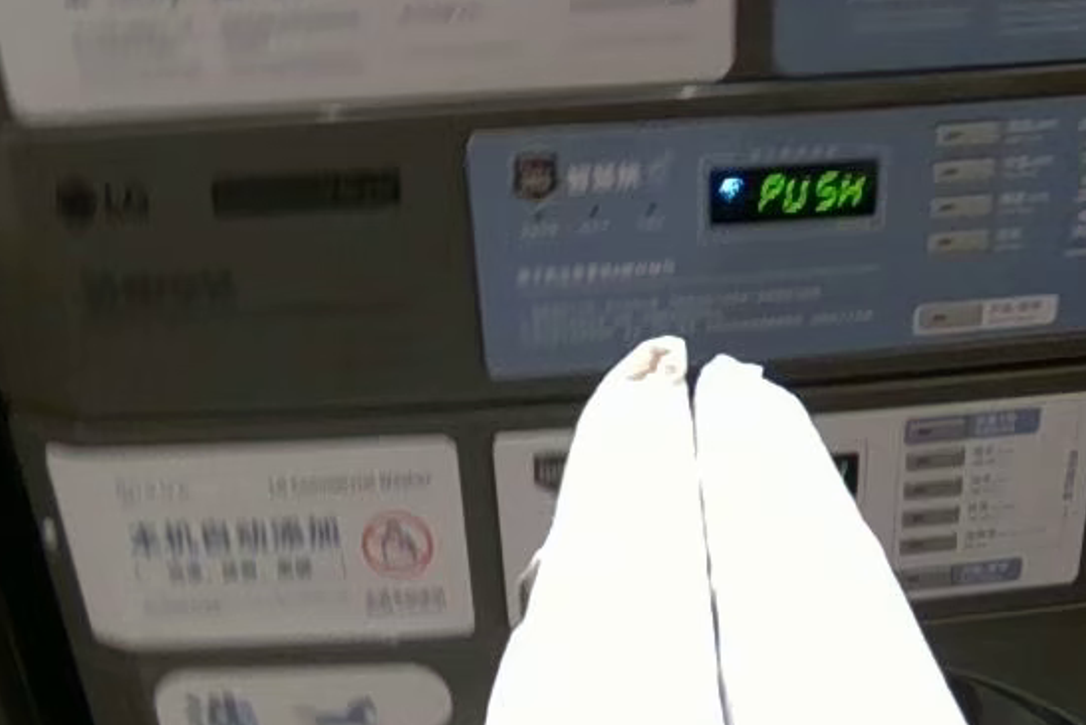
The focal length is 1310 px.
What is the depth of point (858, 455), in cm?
58.9
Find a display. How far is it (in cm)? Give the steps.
Location: (759, 193)
Edges: (710, 196), (877, 188)
Apparent size = sqrt((877 - 710)^2 + (196 - 188)^2) = 167 px
Physical size ≈ 6.8 cm
Distance from the camera = focal length * physical size / apparent size = 1310 * 6.8 / 167 = 53.3 cm
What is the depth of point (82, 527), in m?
0.601
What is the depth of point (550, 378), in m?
0.562
